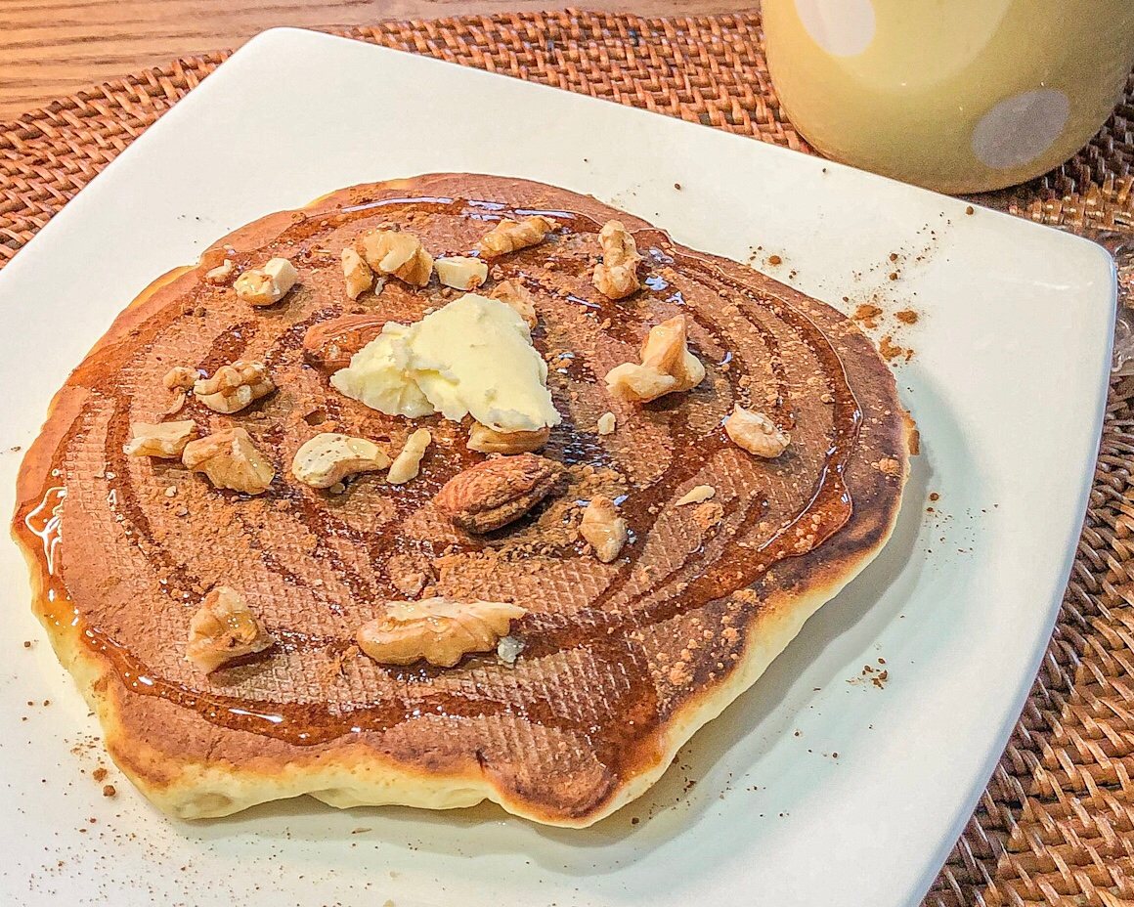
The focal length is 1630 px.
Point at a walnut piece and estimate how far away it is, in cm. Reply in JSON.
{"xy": [434, 629], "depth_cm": 26.1}
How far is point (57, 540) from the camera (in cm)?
28.4
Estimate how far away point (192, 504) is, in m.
0.283
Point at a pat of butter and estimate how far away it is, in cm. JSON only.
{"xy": [456, 367], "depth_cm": 28.9}
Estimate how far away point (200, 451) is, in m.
0.282
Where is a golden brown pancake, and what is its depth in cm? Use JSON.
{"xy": [395, 542], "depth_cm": 27.9}
